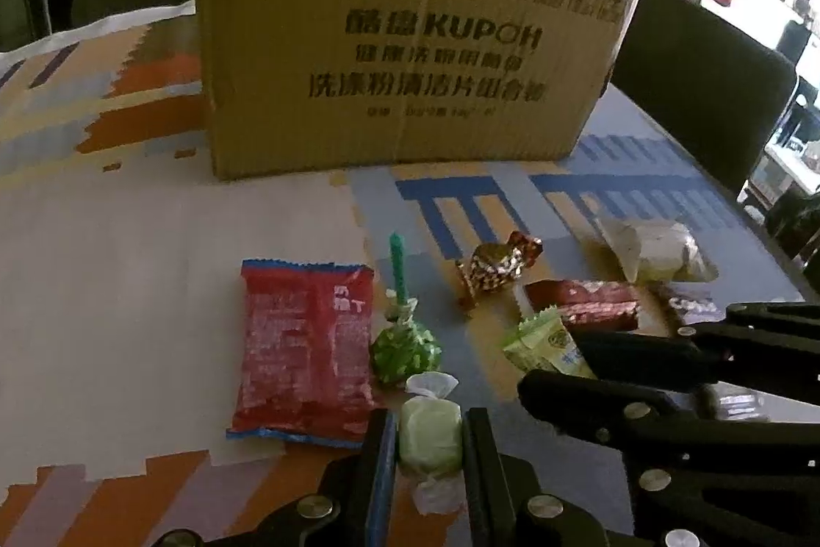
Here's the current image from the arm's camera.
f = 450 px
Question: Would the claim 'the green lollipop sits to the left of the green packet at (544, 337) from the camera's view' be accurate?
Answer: Yes

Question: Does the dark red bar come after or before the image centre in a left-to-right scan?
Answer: After

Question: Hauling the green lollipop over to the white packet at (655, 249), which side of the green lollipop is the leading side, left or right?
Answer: Right

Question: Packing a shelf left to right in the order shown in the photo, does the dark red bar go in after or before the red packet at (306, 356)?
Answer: After

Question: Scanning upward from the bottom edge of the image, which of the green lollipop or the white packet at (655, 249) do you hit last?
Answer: The white packet

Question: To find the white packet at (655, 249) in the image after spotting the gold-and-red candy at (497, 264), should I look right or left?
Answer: Right

